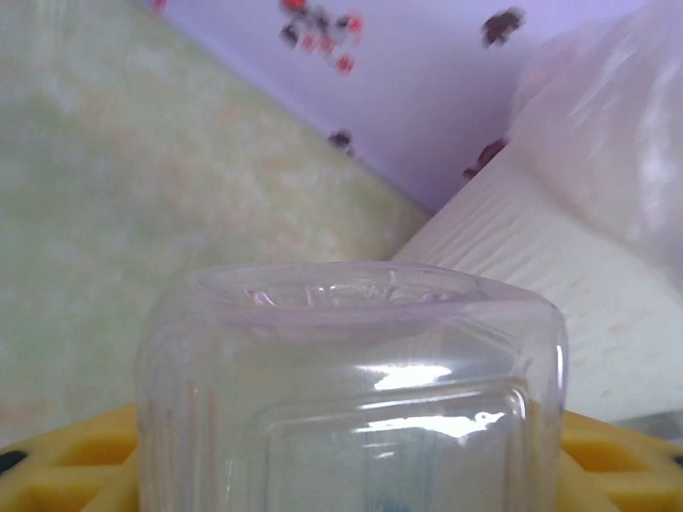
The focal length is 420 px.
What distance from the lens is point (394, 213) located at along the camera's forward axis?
0.542 metres

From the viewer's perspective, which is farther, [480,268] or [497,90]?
[497,90]

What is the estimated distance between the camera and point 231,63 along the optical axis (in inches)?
20.86

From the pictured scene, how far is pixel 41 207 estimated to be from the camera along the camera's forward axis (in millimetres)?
304

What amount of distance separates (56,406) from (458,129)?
0.497m

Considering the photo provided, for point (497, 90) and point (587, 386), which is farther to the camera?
point (497, 90)

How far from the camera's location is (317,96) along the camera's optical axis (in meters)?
0.548

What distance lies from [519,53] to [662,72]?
0.312 m

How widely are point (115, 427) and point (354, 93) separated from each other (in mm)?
523

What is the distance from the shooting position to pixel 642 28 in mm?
197

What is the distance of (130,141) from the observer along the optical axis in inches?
14.88

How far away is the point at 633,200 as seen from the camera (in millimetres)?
205

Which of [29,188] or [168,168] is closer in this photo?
[29,188]

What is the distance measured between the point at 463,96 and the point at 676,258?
36.0 cm

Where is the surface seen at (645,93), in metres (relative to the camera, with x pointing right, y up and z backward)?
(0.141, 0.075, -0.192)

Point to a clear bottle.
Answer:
(352, 395)

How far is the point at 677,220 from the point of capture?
194 mm

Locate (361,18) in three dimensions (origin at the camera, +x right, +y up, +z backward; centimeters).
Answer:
(2.2, 27.0, -47.4)
